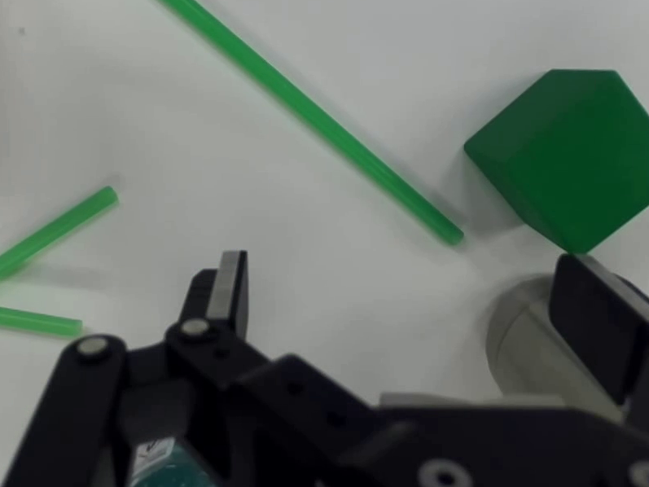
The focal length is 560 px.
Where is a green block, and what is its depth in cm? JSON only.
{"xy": [575, 155], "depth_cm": 20.0}
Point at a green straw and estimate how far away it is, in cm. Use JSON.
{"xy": [372, 168], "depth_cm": 25.0}
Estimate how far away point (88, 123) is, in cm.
24.8
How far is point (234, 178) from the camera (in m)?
0.254
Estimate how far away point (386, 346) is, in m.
0.275
